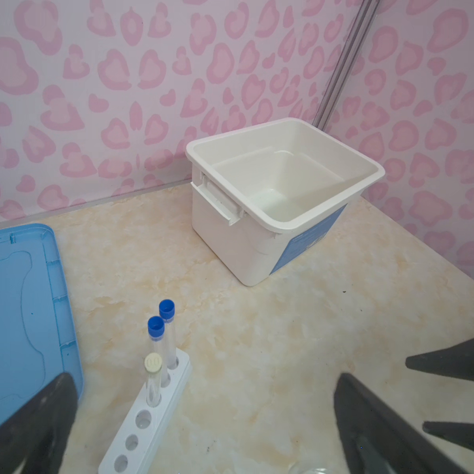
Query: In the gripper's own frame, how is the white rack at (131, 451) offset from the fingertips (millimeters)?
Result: left: 70 millimeters, down: 221 millimeters, forward: 91 millimeters
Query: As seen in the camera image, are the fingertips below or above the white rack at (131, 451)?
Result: above
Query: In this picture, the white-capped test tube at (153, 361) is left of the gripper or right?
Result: left
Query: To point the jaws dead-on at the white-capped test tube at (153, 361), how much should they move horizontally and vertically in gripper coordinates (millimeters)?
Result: left: 40 millimeters, down: 103 millimeters
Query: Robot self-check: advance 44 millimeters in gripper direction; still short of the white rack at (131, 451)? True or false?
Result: true
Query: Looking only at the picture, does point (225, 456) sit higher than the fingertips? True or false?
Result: false
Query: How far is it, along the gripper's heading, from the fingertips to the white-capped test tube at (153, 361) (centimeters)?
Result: 9.7 centimeters
